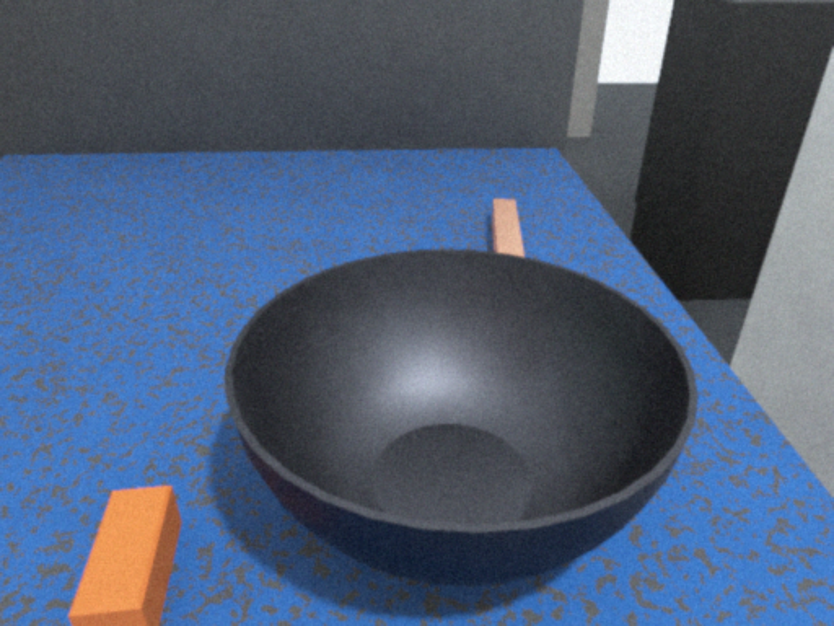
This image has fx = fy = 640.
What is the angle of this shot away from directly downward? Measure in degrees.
58

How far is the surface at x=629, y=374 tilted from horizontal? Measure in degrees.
71

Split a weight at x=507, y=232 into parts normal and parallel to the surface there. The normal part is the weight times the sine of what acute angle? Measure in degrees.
90

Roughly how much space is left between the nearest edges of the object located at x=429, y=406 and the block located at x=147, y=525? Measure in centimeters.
4.5

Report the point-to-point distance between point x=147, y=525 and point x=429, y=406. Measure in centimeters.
15.5

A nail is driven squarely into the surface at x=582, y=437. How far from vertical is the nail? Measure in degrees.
44

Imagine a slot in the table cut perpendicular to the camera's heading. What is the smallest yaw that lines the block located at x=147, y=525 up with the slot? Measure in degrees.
82

